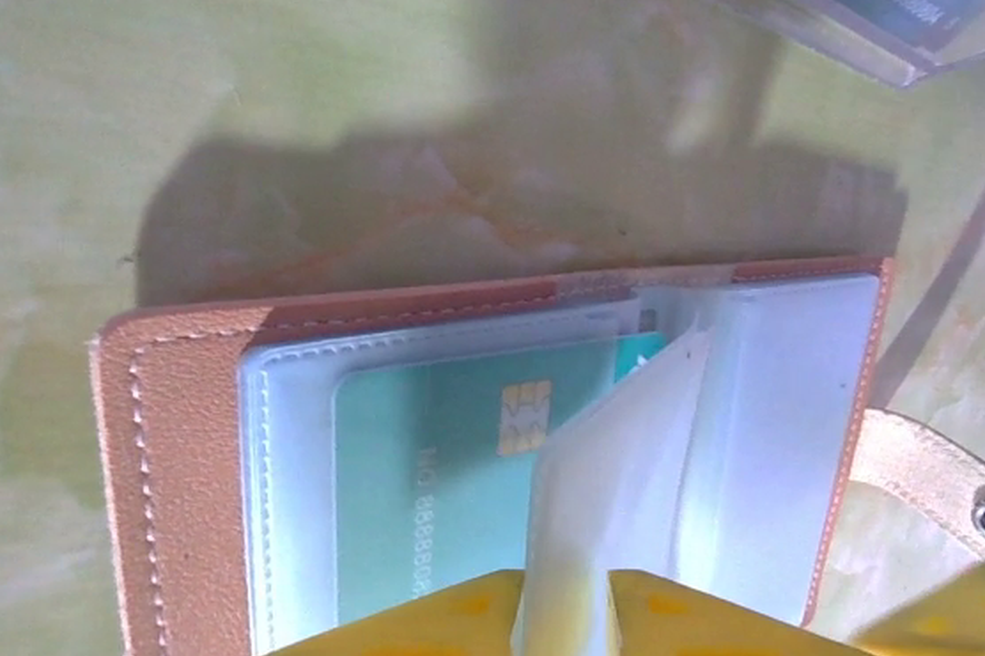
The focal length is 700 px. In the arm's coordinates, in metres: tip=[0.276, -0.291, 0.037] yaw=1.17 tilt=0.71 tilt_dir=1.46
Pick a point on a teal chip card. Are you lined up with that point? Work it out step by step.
Teal chip card: at (436, 467)
Going straight down, the gripper lands at: (564, 558)
Error right in the picture ≈ -0.013 m
Error up in the picture ≈ 0.012 m
Picture right, in the arm's axes = (cos(yaw), sin(yaw)) = (cos(1.17), sin(1.17)) = (0.390, 0.921)
Picture up, in the arm's axes = (-sin(yaw), cos(yaw)) = (-0.921, 0.390)
Move = error right · picture right + error up · picture up = -0.013 · (0.390, 0.921) + 0.012 · (-0.921, 0.390) = (-0.016, -0.007) m
Target = tip + move = (0.276, -0.291) + (-0.016, -0.007) = (0.260, -0.298) m
Distance to move = √((-0.016)² + (-0.007)²) = 0.017 m
Lined up (within 0.02 m)? 0.017 < 0.02, so yes
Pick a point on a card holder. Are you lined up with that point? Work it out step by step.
Card holder: at (170, 504)
Going straight down, the gripper lands at: (564, 558)
Error right in the picture ≈ -0.043 m
Error up in the picture ≈ 0.012 m
Picture right, in the arm's axes = (cos(yaw), sin(yaw)) = (cos(1.17), sin(1.17)) = (0.390, 0.921)
Picture up, in the arm's axes = (-sin(yaw), cos(yaw)) = (-0.921, 0.390)
Move = error right · picture right + error up · picture up = -0.043 · (0.390, 0.921) + 0.012 · (-0.921, 0.390) = (-0.028, -0.035) m
Target = tip + move = (0.276, -0.291) + (-0.028, -0.035) = (0.248, -0.326) m
Distance to move = √((-0.028)² + (-0.035)²) = 0.045 m
Lined up (within 0.02 m)? 0.045 ≥ 0.02, so no
